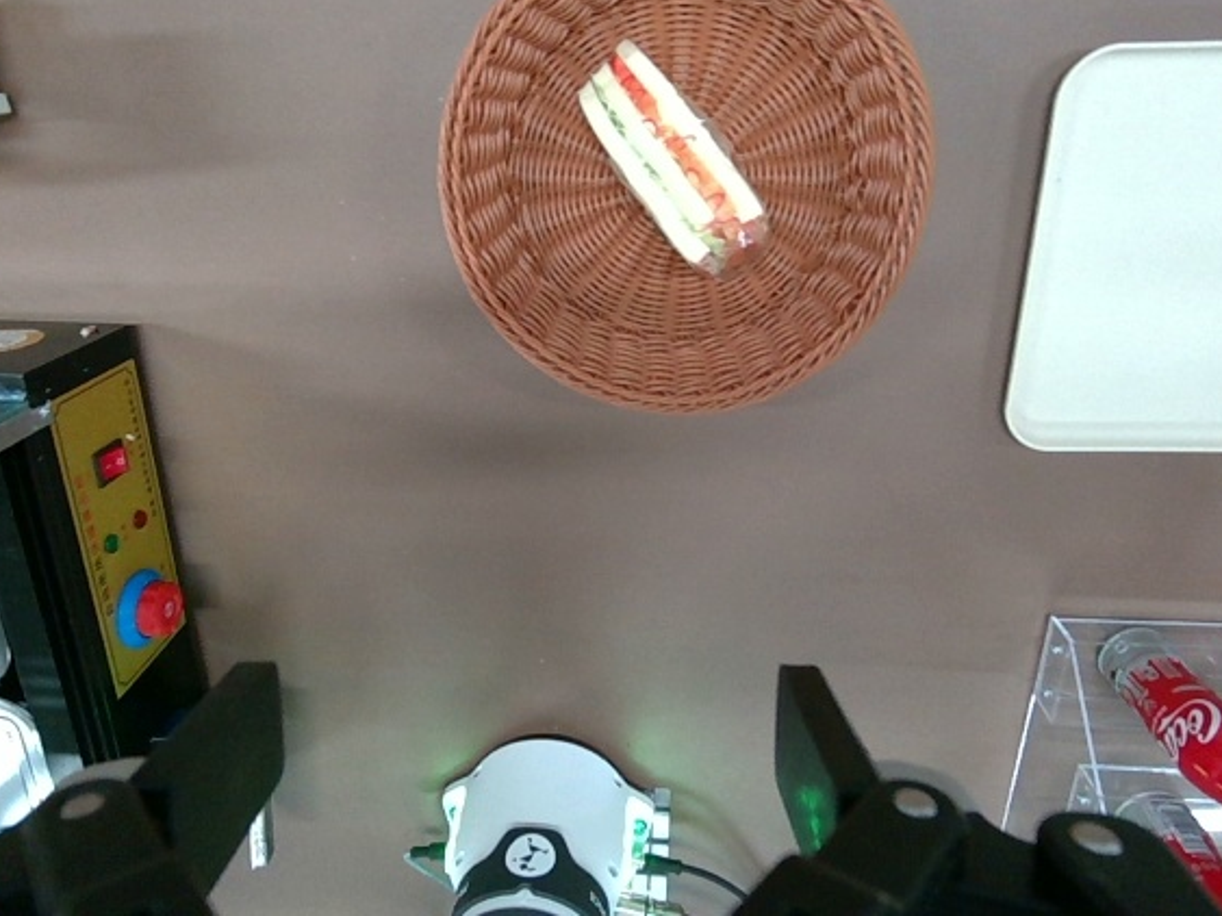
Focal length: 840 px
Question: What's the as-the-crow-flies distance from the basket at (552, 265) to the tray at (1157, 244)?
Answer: about 0.397 meters

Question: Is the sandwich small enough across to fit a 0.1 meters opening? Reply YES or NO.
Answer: YES

